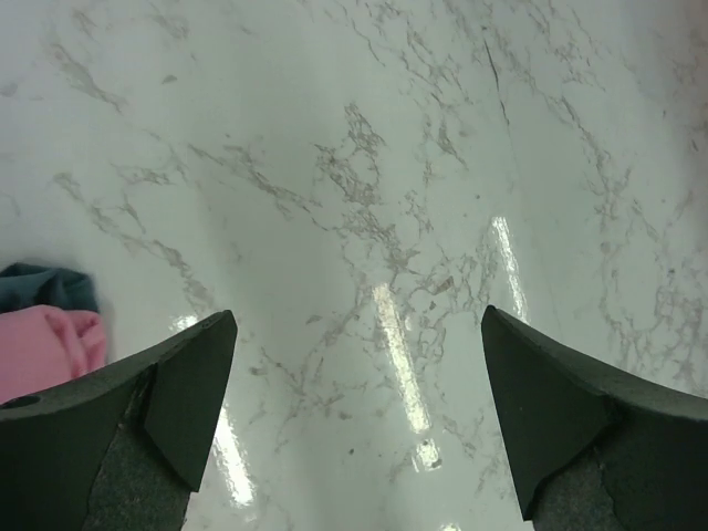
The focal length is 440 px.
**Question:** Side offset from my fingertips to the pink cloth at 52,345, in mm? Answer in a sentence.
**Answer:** Seen from the wrist camera, the pink cloth at 52,345 is offset from the fingertips by 192 millimetres to the left.

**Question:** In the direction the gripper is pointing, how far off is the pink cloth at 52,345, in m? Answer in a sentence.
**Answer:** The approach-axis offset between the TCP and the pink cloth at 52,345 is 0.054 metres.

